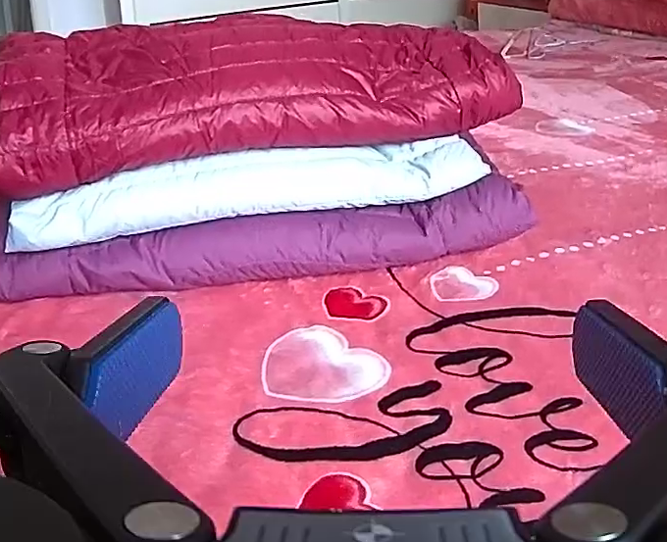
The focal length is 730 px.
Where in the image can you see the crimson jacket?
[245,92]

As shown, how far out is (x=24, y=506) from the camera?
2.55 inches

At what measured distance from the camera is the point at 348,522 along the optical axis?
0.07m

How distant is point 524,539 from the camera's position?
61mm

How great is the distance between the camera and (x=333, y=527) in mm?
64
